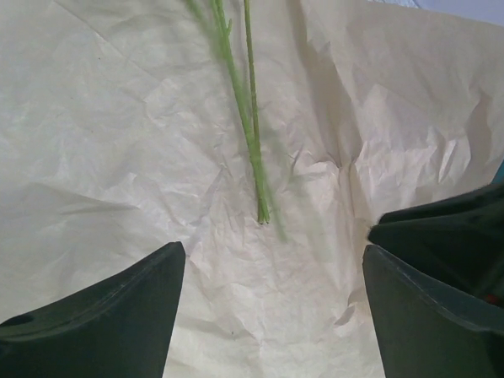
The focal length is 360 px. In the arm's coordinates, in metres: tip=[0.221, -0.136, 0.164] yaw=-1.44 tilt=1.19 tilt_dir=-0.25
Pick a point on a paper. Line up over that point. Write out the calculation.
Paper: pixel (86, 166)
Going straight down, the gripper lands at: (131, 258)
Offset right in the picture ≈ -0.036 m
Offset up in the picture ≈ 0.062 m
Picture right, in the arm's axes = (cos(yaw), sin(yaw)) = (cos(-1.44), sin(-1.44)) = (0.130, -0.991)
Picture up, in the arm's axes = (-sin(yaw), cos(yaw)) = (0.991, 0.130)
Move = offset right × picture right + offset up × picture up = -0.036 × (0.130, -0.991) + 0.062 × (0.991, 0.130) = (0.057, 0.044) m
Goal = tip + move = (0.221, -0.136) + (0.057, 0.044) = (0.278, -0.092) m
Length of the move = √(0.057² + 0.044²) = 0.072 m
Already lined up (within 0.02 m)? 0.072 ≥ 0.02, so no
